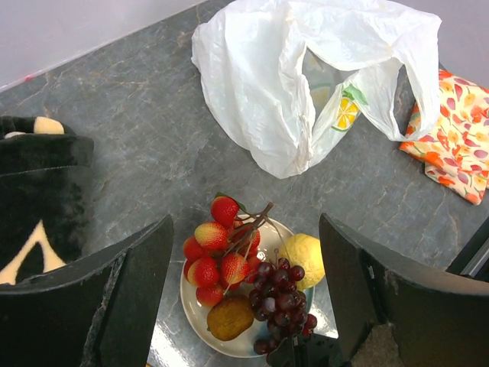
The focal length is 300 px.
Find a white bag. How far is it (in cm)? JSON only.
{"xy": [355, 43], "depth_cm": 44.9}
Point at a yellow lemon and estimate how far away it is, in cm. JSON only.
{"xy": [301, 248], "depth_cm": 42.7}
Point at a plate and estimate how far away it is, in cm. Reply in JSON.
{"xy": [240, 347], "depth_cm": 43.2}
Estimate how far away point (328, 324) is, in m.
0.479
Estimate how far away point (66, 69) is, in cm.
49.9
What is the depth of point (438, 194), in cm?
59.6
